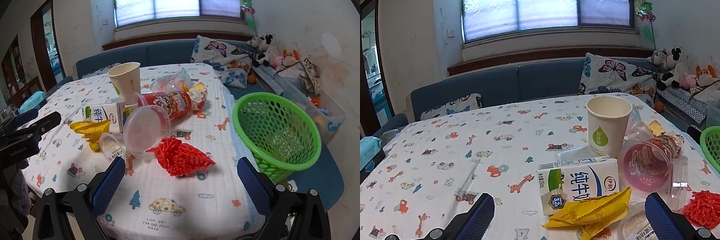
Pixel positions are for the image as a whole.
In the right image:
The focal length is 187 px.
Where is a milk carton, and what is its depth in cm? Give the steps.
Position in the image: (577, 184)
Opposite edges: (539, 190), (617, 177)
Apparent size = sqrt((617 - 539)**2 + (190 - 177)**2) = 79 px
Actual size ~ 10.4 cm
Depth = focal length * actual size / apparent size = 187 * 10.4 / 79 = 24.6 cm
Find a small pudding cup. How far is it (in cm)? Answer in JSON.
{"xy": [638, 228], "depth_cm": 19.7}
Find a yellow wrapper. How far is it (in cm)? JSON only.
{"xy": [592, 212], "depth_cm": 17.7}
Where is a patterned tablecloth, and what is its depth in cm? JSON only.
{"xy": [447, 166], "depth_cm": 36.1}
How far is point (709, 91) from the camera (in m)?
0.89
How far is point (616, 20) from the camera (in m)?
1.82
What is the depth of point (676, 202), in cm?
18.4
